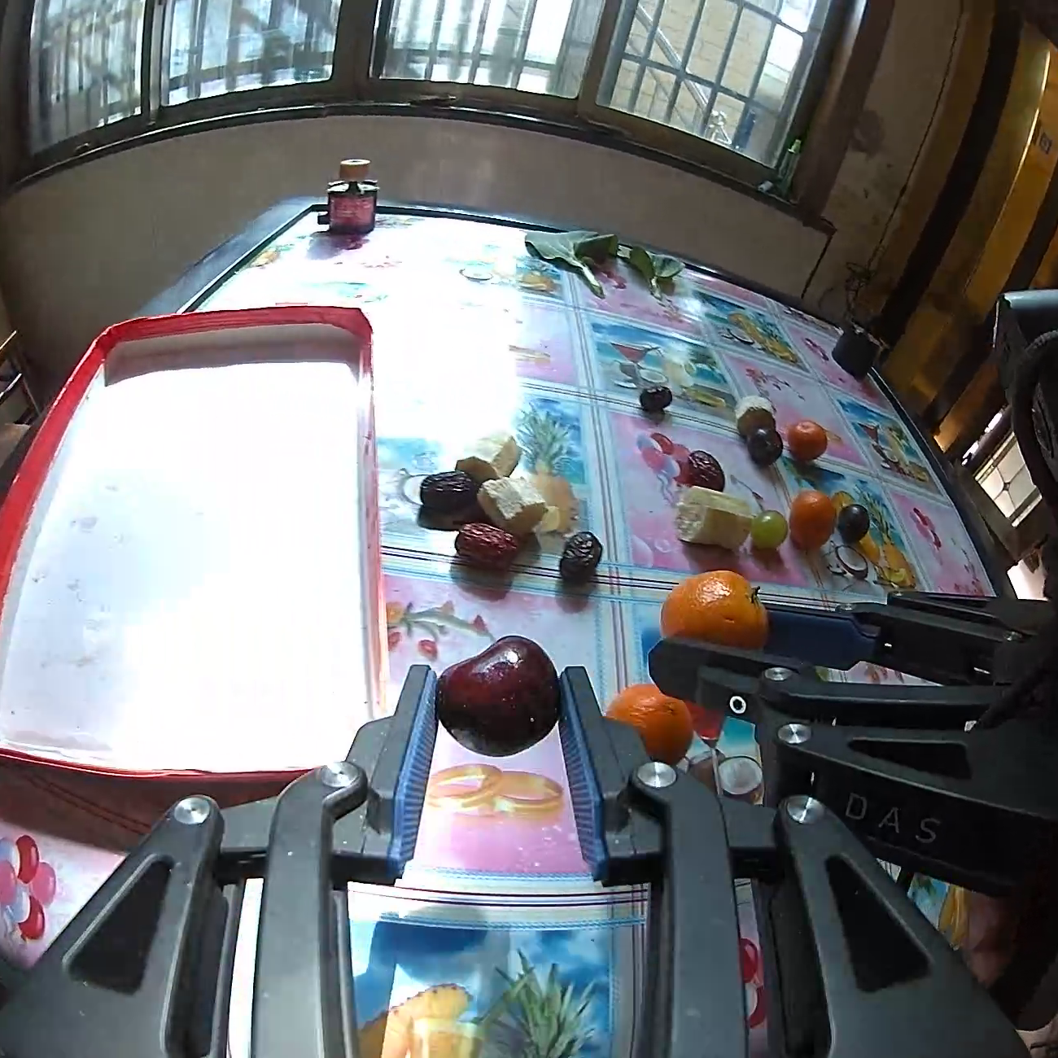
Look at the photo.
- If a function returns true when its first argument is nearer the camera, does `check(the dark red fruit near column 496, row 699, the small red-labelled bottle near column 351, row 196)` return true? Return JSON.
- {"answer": "yes"}
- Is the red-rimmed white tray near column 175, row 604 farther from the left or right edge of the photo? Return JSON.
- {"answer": "right"}
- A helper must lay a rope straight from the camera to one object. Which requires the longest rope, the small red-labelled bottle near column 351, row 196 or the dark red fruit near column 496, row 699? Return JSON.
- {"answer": "the small red-labelled bottle"}
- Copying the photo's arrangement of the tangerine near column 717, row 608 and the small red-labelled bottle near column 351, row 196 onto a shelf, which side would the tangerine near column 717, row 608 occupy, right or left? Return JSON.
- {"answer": "right"}
